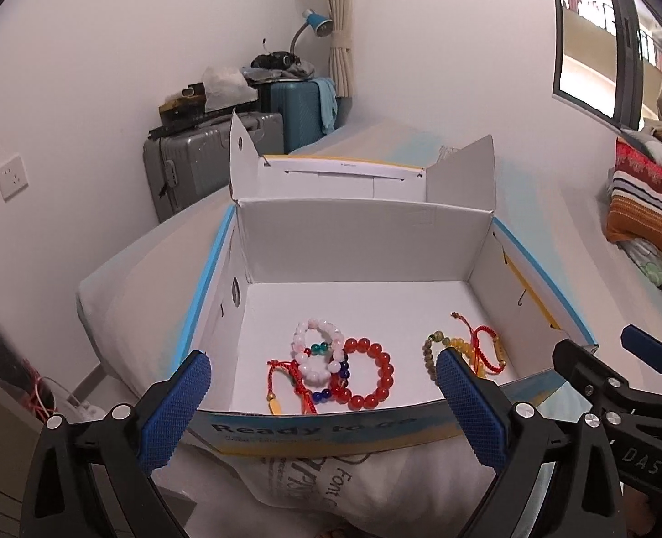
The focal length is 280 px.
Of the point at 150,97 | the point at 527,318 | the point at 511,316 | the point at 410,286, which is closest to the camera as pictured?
the point at 527,318

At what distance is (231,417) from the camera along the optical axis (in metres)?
0.125

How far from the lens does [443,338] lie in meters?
0.305

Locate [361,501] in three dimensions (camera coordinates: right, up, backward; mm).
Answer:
(31, -219, -196)

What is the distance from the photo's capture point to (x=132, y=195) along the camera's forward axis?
2.345 ft

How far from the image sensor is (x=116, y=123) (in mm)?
566

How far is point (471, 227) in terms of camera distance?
0.340 m

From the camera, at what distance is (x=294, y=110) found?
91.6 cm

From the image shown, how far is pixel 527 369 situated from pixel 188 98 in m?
0.997

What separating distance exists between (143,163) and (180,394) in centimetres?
92.1

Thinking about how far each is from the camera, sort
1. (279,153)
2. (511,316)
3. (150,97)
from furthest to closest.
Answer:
(279,153), (150,97), (511,316)

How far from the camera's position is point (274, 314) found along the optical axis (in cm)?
32.4

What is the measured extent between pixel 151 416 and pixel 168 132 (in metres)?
0.819

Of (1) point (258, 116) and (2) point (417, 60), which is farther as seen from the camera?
(2) point (417, 60)

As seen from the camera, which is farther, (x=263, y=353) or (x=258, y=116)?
(x=258, y=116)

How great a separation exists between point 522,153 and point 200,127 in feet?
4.280

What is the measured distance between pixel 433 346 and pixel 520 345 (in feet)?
0.370

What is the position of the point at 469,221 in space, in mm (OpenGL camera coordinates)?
(183, 63, -335)

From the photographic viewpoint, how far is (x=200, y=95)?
0.678 m

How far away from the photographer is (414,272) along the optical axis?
0.379m

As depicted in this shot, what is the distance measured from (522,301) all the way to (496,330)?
0.064m

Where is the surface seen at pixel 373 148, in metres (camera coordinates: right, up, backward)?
(0.157, 0.438, -0.944)

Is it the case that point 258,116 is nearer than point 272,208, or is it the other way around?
point 272,208
